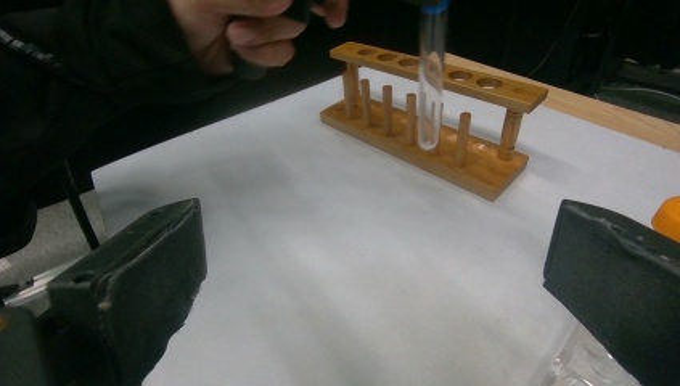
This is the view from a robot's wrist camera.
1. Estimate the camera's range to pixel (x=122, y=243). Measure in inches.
2.6
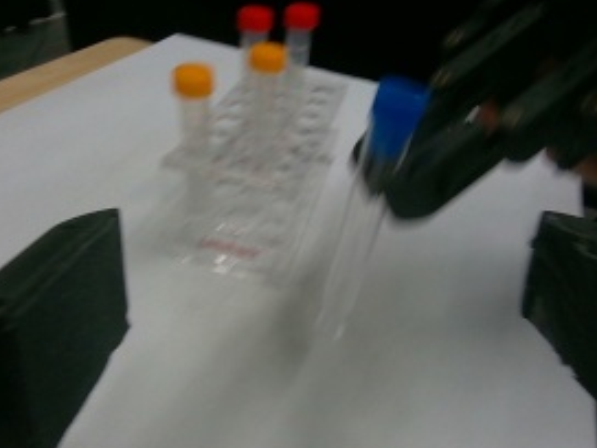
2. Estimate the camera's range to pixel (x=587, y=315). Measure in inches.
3.1
